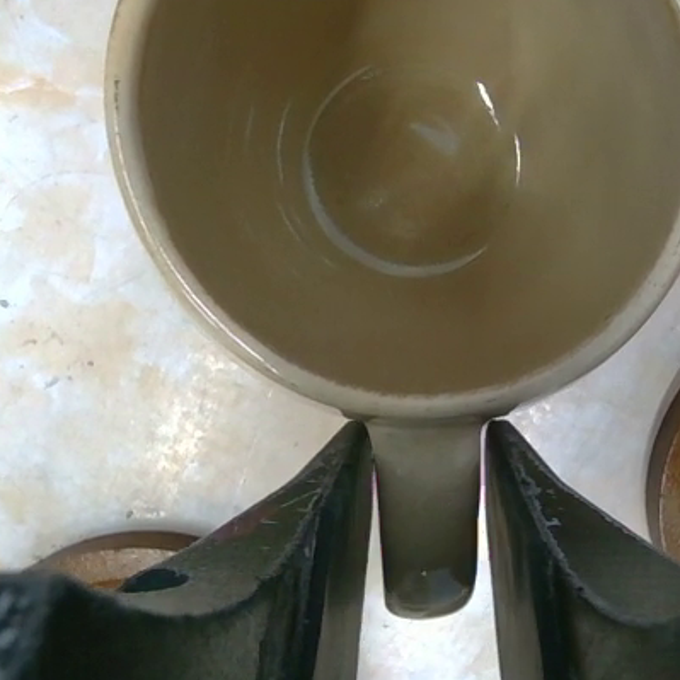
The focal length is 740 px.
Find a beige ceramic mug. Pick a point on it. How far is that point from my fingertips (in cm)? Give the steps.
Where the fingertips would meet: pixel (429, 435), depth: about 14.9 cm
Beige ceramic mug: pixel (409, 99), depth: about 17.5 cm
Ahead = object depth - fingertip depth = 17.5 - 14.9 = 2.6 cm
Right of the fingertips: about -0.5 cm
Down from the fingertips: about -7.6 cm
Distance = sqrt(ahead^2 + right^2 + down^2) = sqrt(2.6^2 + (-0.5)^2 + (-7.6)^2) = 8.0 cm
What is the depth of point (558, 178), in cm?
16.0
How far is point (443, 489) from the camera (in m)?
0.133
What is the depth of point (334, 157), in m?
0.178
